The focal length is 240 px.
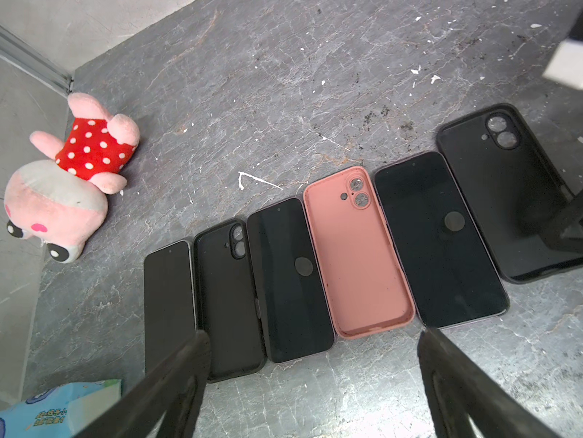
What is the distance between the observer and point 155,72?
45.2cm

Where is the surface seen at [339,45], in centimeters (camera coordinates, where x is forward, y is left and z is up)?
(31.9, -6.6, 22.0)

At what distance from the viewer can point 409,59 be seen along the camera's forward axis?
277 mm

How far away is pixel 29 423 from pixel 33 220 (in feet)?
0.685

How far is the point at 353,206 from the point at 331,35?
237 millimetres

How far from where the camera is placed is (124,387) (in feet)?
0.998

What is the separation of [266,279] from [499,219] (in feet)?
0.762

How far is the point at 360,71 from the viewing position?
11.69 inches

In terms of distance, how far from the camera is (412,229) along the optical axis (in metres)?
0.230

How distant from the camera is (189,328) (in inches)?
11.32

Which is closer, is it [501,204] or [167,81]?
[501,204]

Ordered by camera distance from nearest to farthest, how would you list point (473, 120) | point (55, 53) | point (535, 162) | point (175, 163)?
point (535, 162) < point (473, 120) < point (175, 163) < point (55, 53)

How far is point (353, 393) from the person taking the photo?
0.217 meters

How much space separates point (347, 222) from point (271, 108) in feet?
0.611

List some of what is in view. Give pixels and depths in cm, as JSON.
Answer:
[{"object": "purple-edged phone", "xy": [439, 242], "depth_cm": 21.9}, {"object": "black case", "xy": [502, 197], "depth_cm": 20.9}, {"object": "grey floor", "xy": [305, 76], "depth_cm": 32.7}]

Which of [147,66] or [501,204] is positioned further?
[147,66]

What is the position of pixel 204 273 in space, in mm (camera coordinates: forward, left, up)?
(300, 100, -59)

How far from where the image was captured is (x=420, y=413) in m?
0.196
